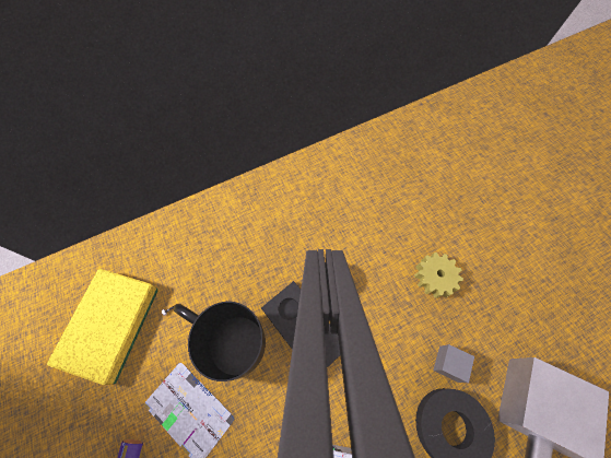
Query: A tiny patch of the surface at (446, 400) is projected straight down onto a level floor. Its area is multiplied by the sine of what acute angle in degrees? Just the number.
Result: 90
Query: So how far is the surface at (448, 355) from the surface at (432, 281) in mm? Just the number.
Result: 82
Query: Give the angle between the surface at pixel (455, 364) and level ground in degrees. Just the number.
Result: 0
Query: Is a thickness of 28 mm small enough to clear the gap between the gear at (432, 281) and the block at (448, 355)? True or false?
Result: true
